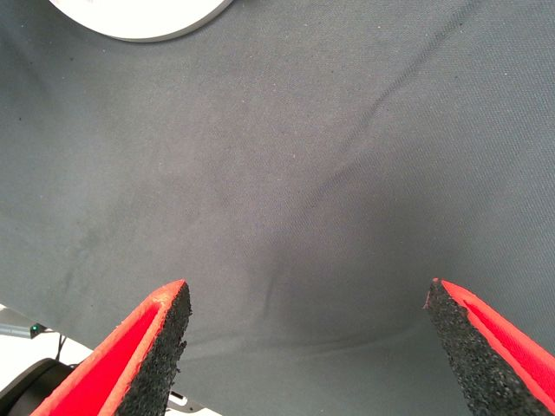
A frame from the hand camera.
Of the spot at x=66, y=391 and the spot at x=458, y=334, the spot at x=66, y=391 is higher.
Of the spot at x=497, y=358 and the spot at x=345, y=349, the spot at x=497, y=358 is higher.
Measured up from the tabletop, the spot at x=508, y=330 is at 10 centimeters.
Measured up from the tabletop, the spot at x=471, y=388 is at 10 centimeters.
